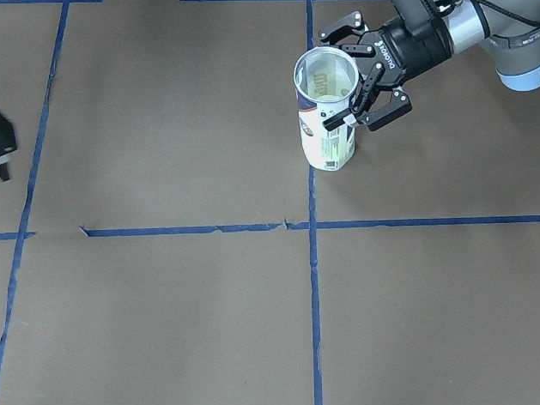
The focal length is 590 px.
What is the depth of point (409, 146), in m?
0.888
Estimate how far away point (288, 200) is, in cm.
84.6
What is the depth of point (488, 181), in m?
0.876
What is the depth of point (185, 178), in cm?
85.3
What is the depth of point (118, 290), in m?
0.785
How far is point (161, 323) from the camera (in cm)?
77.6
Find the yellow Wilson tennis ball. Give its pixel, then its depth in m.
(322, 81), 0.759 m
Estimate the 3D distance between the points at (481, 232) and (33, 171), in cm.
64.4
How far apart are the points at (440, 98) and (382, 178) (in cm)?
16.7
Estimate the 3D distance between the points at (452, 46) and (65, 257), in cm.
58.1
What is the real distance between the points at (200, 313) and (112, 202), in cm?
20.7
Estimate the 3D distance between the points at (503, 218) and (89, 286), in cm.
57.4
